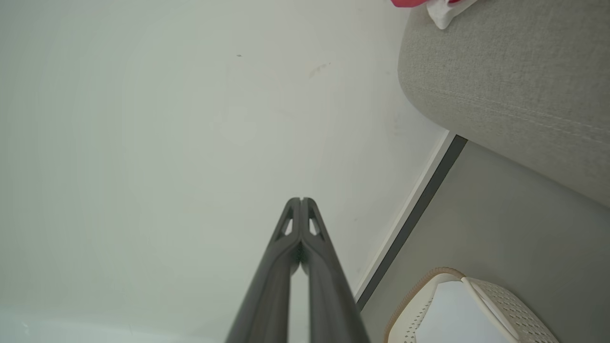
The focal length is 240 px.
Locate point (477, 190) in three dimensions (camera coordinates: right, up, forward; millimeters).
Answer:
(428, 0, 558)

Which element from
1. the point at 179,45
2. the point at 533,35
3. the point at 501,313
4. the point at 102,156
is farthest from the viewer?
the point at 102,156

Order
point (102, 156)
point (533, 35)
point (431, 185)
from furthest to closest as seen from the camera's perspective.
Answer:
1. point (431, 185)
2. point (102, 156)
3. point (533, 35)

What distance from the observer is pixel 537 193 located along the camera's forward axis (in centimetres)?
43.2

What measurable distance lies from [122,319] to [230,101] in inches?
35.94

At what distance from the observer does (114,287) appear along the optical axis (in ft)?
2.488

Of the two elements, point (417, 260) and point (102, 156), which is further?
point (417, 260)

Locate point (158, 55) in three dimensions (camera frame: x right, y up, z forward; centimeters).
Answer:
(-29.6, 27.6, 46.4)

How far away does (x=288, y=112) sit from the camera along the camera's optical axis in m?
0.538

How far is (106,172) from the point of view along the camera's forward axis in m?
0.571

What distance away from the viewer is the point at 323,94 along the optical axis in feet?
1.723

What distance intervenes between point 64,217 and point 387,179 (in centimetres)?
90.5

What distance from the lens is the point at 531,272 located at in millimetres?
410

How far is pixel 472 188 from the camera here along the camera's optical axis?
22.48 inches

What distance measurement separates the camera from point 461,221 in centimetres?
58.4

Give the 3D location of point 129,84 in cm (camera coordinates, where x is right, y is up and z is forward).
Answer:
(-37.2, 22.7, 48.5)

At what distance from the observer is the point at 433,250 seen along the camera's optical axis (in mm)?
647

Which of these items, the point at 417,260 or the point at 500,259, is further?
the point at 417,260

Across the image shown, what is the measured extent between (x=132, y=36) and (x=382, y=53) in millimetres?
513

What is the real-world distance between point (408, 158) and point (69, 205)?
0.922 m

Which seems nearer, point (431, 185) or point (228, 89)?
point (228, 89)

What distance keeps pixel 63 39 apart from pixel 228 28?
1.094 feet

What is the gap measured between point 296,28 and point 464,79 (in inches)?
14.15
